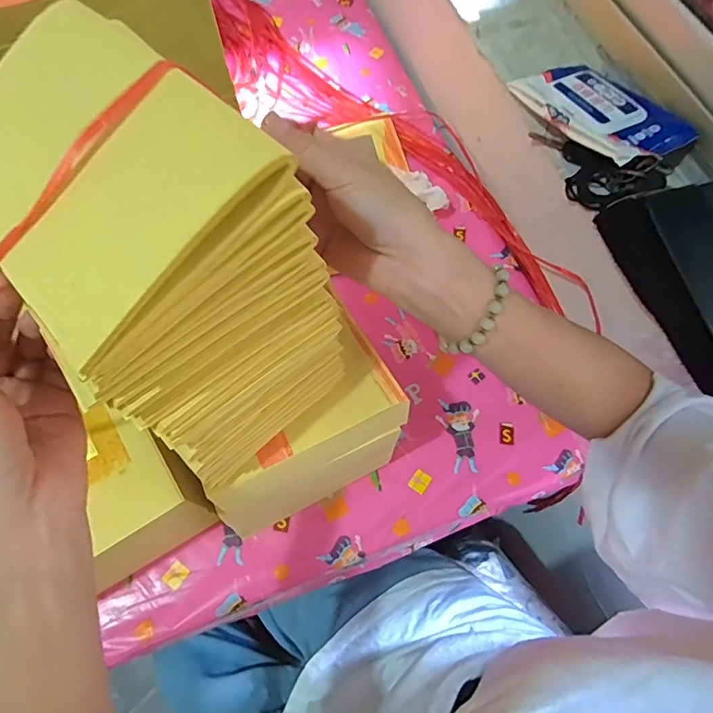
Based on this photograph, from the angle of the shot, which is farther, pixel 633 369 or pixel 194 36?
pixel 633 369

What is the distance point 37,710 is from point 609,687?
26.2 cm

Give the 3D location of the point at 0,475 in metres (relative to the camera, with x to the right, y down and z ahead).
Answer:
(-0.151, 0.050, 0.205)

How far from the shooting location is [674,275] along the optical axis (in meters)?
0.414

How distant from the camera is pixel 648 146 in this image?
452 mm

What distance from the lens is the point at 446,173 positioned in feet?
2.110

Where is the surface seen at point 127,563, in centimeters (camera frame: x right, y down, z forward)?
(-19.2, 17.3, 40.9)

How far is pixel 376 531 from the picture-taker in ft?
1.579

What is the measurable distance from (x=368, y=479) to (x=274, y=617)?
27.3cm

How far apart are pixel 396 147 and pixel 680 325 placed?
1.373 feet

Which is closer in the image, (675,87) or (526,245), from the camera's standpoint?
(675,87)

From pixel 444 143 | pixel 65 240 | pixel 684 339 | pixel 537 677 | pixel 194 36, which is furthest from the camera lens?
pixel 444 143

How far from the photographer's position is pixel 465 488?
498mm

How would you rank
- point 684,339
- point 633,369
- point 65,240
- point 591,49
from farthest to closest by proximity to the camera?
point 591,49 → point 684,339 → point 633,369 → point 65,240

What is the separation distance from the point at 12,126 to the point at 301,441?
24.5 centimetres

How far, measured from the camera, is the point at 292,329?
0.267 metres

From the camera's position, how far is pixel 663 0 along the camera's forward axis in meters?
0.443

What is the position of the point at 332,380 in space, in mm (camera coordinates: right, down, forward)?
(-17, 16, 339)

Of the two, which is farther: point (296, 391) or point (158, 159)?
point (296, 391)

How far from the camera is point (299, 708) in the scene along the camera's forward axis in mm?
569

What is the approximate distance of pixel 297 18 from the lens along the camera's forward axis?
2.449ft

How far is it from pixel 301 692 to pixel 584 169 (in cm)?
66.0

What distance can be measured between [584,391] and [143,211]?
293 millimetres
